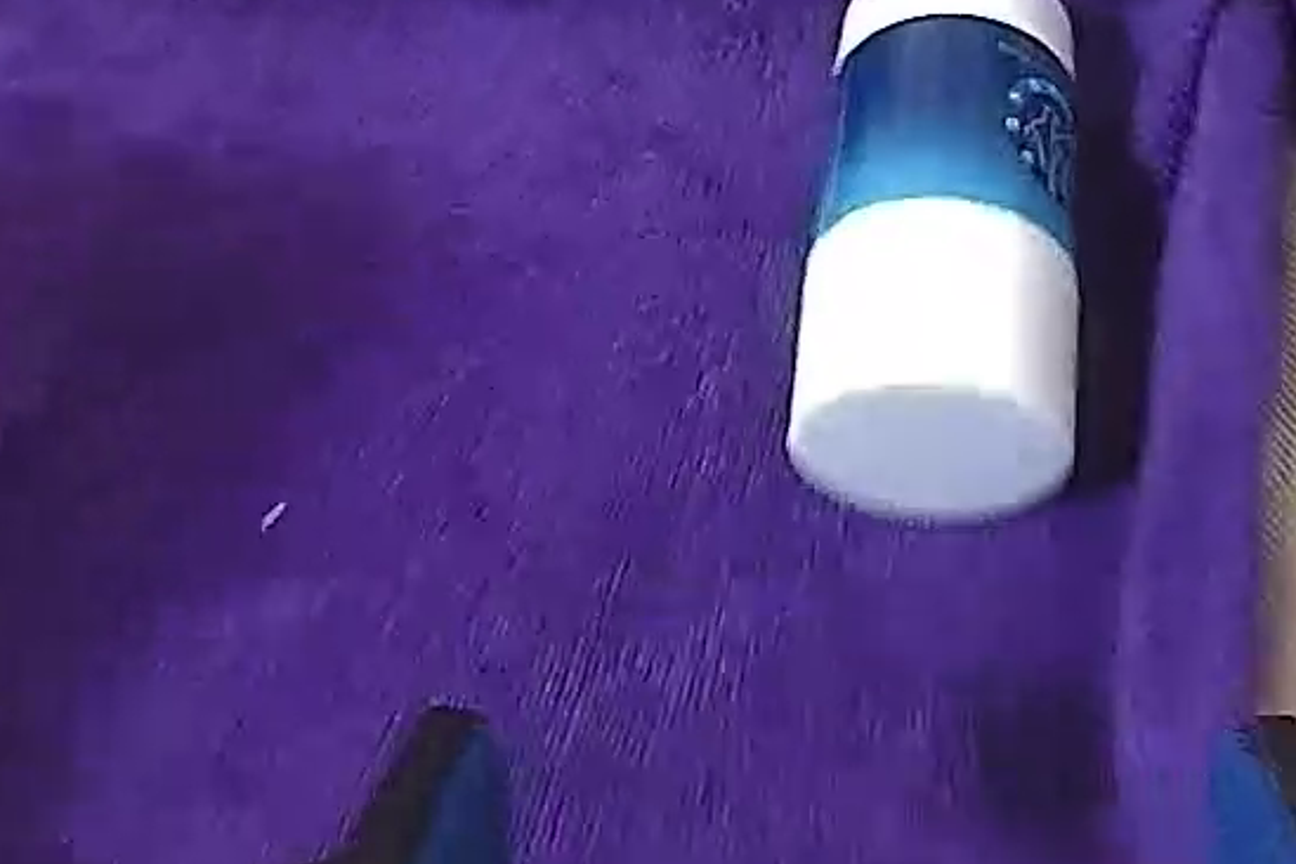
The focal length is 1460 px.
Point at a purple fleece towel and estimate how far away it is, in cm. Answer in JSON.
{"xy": [258, 305], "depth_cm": 22.8}
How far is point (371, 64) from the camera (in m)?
0.256
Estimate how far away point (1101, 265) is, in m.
0.208
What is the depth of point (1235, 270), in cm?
17.8
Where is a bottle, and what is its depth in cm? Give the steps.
Position in the image: (940, 272)
Endpoints: (814, 233), (1071, 241)
Size in the image = √((1071 − 814)² + (241 − 233)²) = 257 px
Physical size ≈ 3.3 cm
Depth = focal length × physical size ÷ size in the image = 1460 × 3.3 ÷ 257 = 18.7 cm
